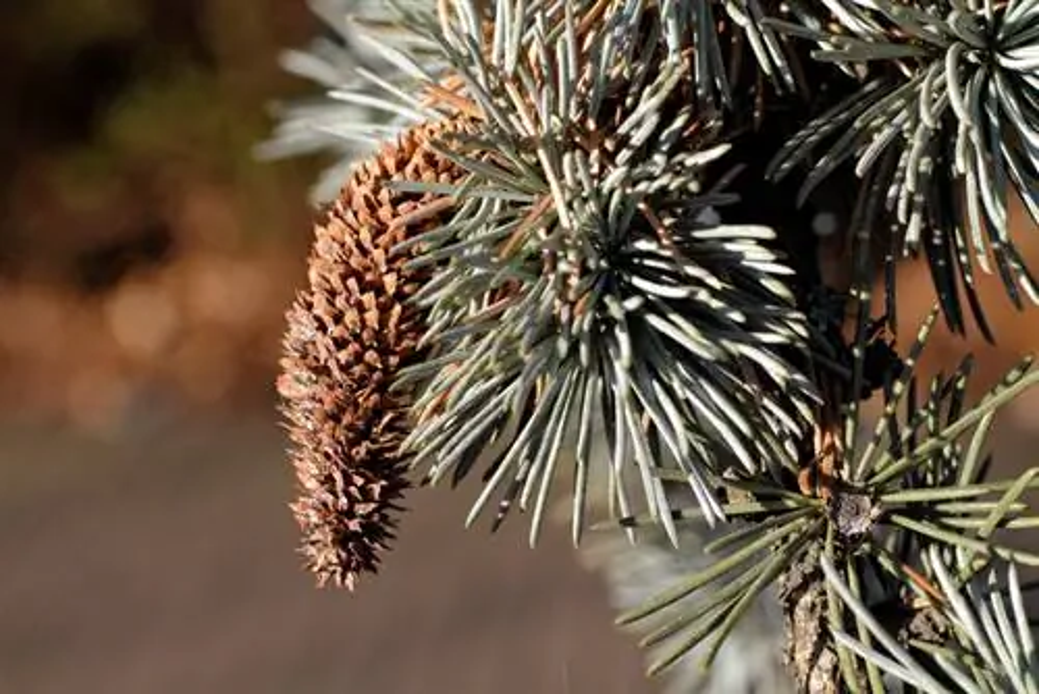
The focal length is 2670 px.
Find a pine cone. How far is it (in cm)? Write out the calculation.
Location: (358, 356)
Endpoints: (321, 584), (408, 131)
Size in the image = sqrt((408 - 321)**2 + (584 - 131)**2) = 461 px
Real size ~ 4.3 cm
Distance = focal length * real size / size in the image = 2670 * 4.3 / 461 = 24.9 cm
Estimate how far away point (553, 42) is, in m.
0.251
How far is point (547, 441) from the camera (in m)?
0.245
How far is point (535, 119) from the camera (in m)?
0.246
